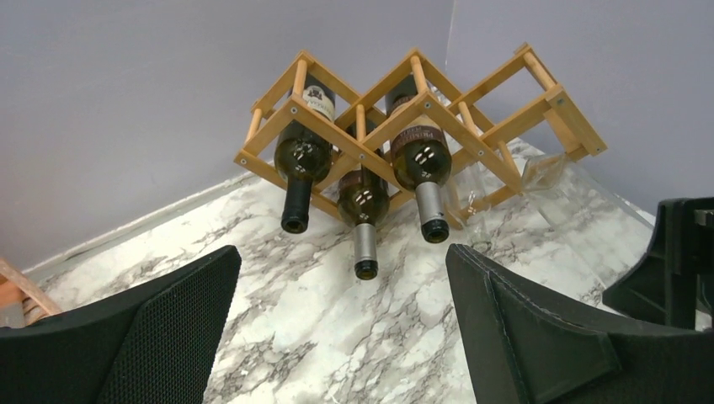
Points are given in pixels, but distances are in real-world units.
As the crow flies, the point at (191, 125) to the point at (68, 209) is 21.7 cm.
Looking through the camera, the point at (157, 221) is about 60.8 cm away.
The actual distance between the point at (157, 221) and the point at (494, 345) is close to 63.2 cm.
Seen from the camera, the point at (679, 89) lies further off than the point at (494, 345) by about 43.1 cm.
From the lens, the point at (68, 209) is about 53.8 cm away.
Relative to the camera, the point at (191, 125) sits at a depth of 57.5 cm.
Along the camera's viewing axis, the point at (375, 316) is 48.4 cm out.
